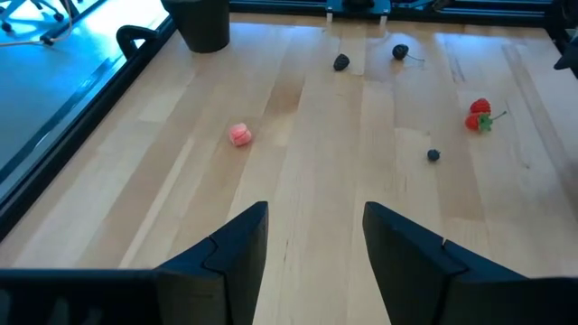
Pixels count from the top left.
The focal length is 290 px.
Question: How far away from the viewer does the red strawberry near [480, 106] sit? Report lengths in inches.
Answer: ~15.7 in.

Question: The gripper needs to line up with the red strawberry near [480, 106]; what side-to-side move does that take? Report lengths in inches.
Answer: Right 9.8 in.

